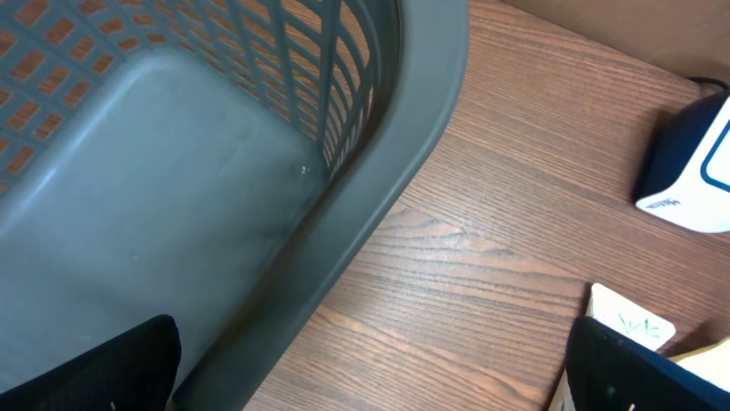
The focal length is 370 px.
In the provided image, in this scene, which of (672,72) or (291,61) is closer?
(291,61)

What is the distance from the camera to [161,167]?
0.35 metres

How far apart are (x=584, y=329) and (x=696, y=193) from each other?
36.8 centimetres

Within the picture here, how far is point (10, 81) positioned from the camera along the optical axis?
0.913 ft

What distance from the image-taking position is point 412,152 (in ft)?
0.29

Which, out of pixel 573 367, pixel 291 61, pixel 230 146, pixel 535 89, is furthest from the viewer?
pixel 535 89

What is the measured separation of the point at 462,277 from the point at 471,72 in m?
0.22

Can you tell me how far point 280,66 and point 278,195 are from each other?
135mm

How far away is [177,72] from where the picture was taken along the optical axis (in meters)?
0.36

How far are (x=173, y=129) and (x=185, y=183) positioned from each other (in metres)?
0.05

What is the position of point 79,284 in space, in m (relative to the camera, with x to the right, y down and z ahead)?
(-0.268, 0.072, 0.339)

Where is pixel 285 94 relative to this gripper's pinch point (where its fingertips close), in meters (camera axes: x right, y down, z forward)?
(-0.067, -0.125, 0.205)

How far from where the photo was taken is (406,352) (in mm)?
367

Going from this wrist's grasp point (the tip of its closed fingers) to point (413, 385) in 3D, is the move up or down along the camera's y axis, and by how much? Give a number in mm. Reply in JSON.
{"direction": "down", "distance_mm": 142}

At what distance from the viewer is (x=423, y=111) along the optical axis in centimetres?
9.1

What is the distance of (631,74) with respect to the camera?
414 mm

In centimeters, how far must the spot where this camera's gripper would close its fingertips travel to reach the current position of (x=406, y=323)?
28.9

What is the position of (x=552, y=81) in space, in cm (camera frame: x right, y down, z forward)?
(20.3, -13.8, 40.7)

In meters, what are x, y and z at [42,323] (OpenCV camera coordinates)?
(-0.297, 0.106, 0.334)

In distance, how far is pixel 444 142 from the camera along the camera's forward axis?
394mm

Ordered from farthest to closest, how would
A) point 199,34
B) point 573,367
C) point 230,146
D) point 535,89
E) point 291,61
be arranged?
point 535,89
point 230,146
point 199,34
point 291,61
point 573,367

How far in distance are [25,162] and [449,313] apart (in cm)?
41.8

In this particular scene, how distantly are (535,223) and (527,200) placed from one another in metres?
0.03

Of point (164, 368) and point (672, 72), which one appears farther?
point (672, 72)

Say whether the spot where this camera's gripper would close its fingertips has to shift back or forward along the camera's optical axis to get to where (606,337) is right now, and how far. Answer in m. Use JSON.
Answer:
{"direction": "back", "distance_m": 0.021}

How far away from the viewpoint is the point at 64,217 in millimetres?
344

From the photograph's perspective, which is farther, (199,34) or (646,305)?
(646,305)
